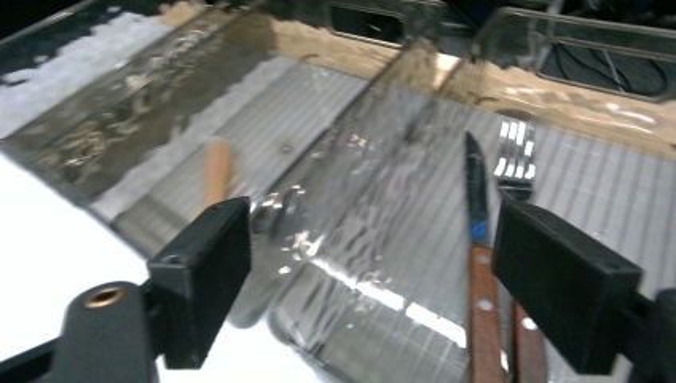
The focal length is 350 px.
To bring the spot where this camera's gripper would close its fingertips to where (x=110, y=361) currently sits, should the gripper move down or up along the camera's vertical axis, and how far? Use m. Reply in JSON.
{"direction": "down", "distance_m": 0.017}

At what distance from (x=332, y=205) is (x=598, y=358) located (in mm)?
170

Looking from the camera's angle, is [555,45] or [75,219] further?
[75,219]

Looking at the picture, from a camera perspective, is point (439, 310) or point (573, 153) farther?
point (573, 153)

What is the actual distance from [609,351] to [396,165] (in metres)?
0.13

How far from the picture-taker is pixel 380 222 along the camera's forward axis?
201mm

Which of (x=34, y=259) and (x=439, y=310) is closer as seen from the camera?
(x=439, y=310)

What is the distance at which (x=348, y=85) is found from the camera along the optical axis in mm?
335

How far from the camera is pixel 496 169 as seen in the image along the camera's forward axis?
249 millimetres

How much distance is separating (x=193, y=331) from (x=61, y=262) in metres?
0.25

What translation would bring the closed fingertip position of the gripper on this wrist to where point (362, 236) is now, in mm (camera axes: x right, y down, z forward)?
(4, 18, 72)

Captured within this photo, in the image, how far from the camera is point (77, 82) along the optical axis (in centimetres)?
37.0

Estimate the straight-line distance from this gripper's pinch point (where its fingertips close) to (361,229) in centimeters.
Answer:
6.8

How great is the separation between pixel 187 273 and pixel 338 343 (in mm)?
148

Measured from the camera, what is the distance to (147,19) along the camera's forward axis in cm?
40.6

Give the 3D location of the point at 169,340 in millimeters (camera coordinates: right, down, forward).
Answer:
(-33, 29, 67)

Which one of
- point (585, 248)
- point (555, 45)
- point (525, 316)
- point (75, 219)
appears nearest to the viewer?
point (585, 248)

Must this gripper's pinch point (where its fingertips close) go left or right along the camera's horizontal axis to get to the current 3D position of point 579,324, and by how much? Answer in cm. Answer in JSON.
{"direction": "right", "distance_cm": 4.0}

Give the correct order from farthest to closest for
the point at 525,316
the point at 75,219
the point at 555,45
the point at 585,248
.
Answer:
the point at 75,219
the point at 555,45
the point at 525,316
the point at 585,248

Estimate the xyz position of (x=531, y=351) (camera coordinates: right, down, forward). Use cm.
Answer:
(9.4, 7.7, 16.6)

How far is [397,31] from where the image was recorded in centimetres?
30.0

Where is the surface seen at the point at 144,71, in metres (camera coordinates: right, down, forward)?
(-0.155, -0.096, 0.276)

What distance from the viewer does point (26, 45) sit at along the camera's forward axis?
1.072ft

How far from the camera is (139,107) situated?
283 millimetres

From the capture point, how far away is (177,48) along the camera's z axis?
292 millimetres

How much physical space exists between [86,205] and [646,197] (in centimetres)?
40.7

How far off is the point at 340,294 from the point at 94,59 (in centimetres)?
38.3
